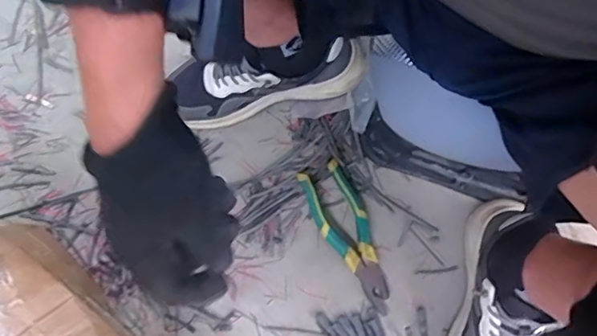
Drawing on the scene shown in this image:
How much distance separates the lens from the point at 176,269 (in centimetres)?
32.3

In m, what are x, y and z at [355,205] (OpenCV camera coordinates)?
(0.071, 0.046, 0.651)

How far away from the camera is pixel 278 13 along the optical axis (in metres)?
0.54

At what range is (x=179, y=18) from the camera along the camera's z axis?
0.951 feet

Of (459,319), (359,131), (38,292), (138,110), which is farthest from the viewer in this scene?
(359,131)

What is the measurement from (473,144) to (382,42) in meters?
0.15

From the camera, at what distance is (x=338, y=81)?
2.237ft

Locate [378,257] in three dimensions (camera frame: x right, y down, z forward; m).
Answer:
(0.097, 0.109, 0.635)

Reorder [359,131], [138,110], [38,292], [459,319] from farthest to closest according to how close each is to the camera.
[359,131] → [459,319] → [38,292] → [138,110]

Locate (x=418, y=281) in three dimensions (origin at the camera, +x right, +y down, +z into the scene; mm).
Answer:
(147, 139, 641)

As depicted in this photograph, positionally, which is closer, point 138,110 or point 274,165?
point 138,110

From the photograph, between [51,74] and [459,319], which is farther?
[51,74]

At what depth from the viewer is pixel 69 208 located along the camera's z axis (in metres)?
0.66

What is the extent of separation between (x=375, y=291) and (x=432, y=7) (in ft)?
1.15

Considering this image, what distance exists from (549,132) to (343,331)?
34.2 cm

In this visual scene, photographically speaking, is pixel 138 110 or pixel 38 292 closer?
pixel 138 110

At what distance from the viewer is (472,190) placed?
654 millimetres

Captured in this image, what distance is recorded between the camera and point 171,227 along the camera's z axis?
304 mm

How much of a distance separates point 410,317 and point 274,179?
0.775 ft

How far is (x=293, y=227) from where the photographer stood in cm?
66.0

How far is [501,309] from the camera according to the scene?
528 mm

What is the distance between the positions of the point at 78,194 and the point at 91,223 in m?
0.04

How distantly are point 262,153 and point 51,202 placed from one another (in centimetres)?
27.2
